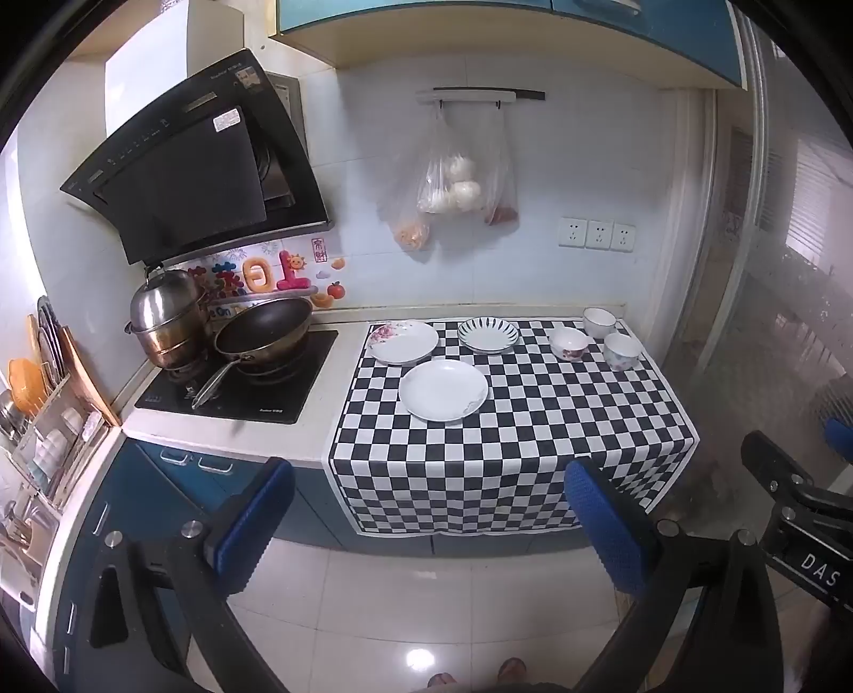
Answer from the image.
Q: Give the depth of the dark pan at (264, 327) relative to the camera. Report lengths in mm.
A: It's roughly 880 millimetres from the lens.
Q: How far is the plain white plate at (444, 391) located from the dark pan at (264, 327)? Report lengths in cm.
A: I'd say 56.1 centimetres.
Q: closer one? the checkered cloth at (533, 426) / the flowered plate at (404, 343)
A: Closer: the checkered cloth
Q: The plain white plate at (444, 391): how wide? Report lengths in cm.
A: Close to 20.4 centimetres.
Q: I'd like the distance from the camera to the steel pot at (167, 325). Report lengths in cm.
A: About 72.1 centimetres from the camera.
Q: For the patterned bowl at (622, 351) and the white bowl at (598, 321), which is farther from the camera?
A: the white bowl
